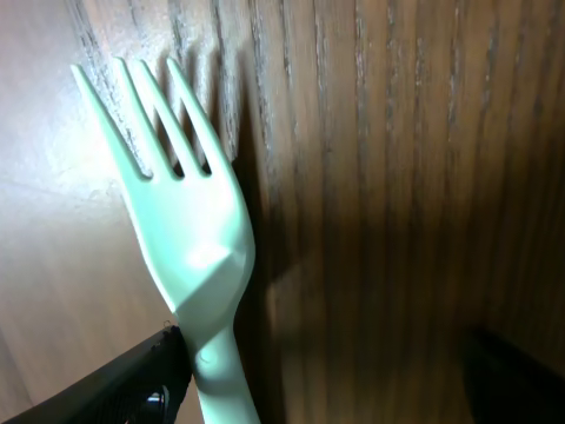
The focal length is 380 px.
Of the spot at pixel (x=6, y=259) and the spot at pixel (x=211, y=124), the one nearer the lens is the spot at pixel (x=211, y=124).
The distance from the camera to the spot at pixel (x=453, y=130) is 7.0 cm.
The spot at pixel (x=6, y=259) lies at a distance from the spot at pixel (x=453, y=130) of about 11.0 cm.
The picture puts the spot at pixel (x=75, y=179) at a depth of 8.9 cm.
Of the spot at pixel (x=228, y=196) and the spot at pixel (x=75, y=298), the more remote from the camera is the spot at pixel (x=75, y=298).
